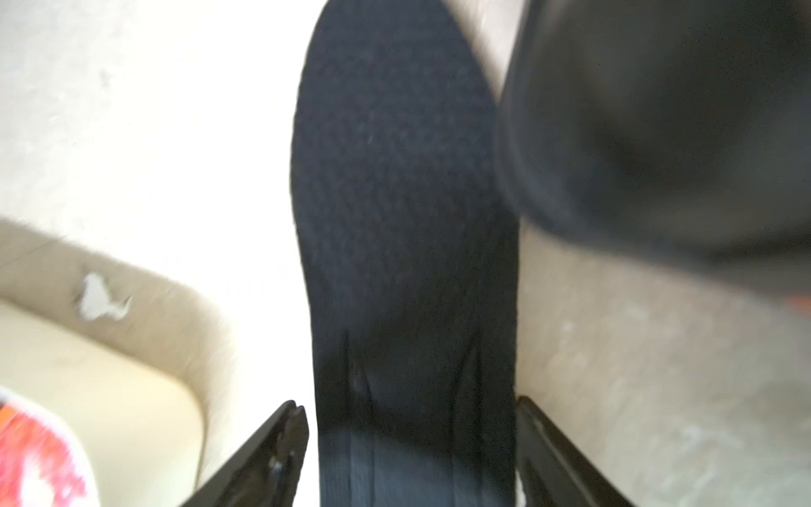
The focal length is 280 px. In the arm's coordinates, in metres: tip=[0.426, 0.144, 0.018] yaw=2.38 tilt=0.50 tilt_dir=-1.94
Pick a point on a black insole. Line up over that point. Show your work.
Black insole: at (406, 226)
Where the gripper would land: (407, 410)
Error right in the picture ≈ 0.000 m
Error up in the picture ≈ 0.059 m
Picture right, in the arm's axes = (cos(yaw), sin(yaw)) = (cos(2.38), sin(2.38)) = (-0.724, 0.690)
Picture up, in the arm's axes = (-sin(yaw), cos(yaw)) = (-0.690, -0.724)
Move = error right × picture right + error up × picture up = 0.000 × (-0.724, 0.690) + 0.059 × (-0.690, -0.724) = (-0.041, -0.043) m
Target = tip + move = (0.426, 0.144) + (-0.041, -0.043) = (0.385, 0.101) m
Distance to move = √((-0.041)² + (-0.043)²) = 0.059 m
Lined up before moving (within 0.02 m)? 0.059 ≥ 0.02, so no
